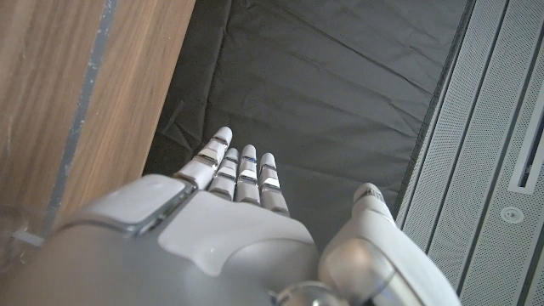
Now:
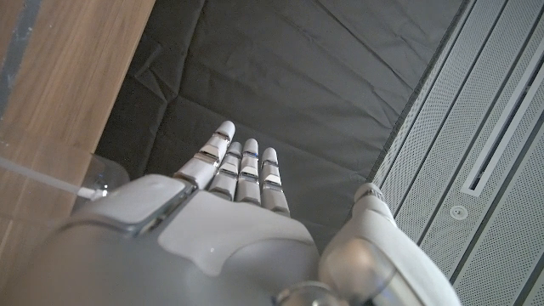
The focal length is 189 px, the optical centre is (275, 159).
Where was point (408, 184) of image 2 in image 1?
[443, 190]
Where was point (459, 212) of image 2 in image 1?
[512, 215]
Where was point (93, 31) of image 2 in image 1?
[129, 105]
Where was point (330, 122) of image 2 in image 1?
[350, 142]
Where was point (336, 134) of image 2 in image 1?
[358, 153]
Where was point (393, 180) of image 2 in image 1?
[425, 188]
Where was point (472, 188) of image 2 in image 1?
[521, 185]
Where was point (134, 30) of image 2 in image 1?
[160, 93]
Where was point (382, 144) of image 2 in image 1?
[408, 155]
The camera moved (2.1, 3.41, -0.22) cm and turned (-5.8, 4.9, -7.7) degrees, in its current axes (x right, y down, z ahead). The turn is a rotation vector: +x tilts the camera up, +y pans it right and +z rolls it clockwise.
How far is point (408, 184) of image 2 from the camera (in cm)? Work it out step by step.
In image 1: (443, 190)
Lens distortion: small
Without the rotation = (443, 190) rotated by (5.8, -4.9, 7.7) degrees = (410, 189)
Shift in y = 189 − 184 = 5 px, too small to triangulate
Depth by eye ≈ 108.5 cm
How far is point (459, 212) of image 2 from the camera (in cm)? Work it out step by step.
In image 1: (512, 215)
Lens distortion: small
Without the rotation = (512, 215) rotated by (5.8, -4.9, 7.7) degrees = (461, 217)
Shift in y = 217 − 212 = 5 px, too small to triangulate
Depth by eye ≈ 110.8 cm
